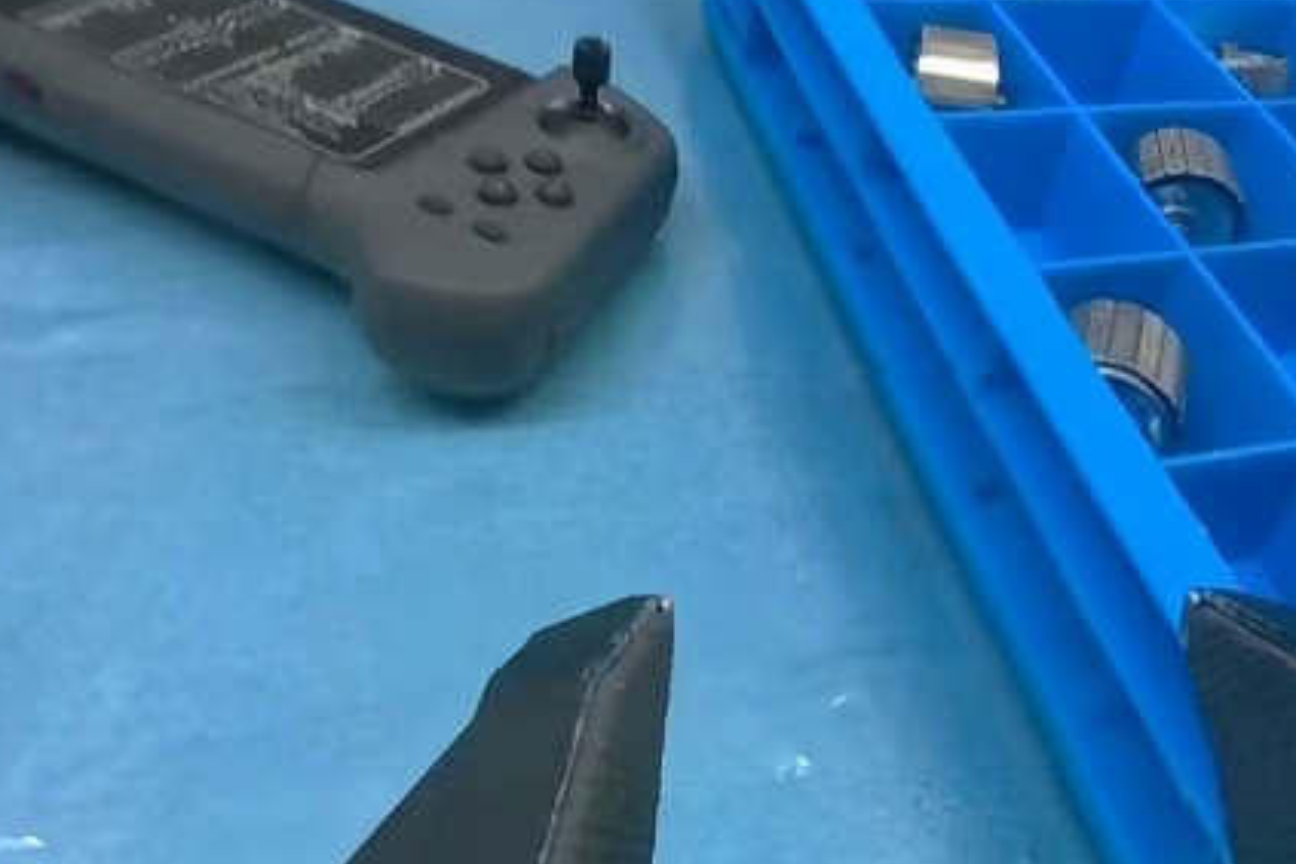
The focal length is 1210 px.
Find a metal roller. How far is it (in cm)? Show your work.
Position in the image: (1141, 353)
Endpoints: (1100, 298), (1182, 416)
Span in pixels = √((1182 - 1100)² + (416 - 298)²) = 144 px
True span ≈ 2.9 cm
Depth = focal length · true span / span in pixels = 1210 · 2.9 / 144 = 24.4 cm
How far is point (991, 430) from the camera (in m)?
0.204
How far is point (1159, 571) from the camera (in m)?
0.166
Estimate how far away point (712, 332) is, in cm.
26.7
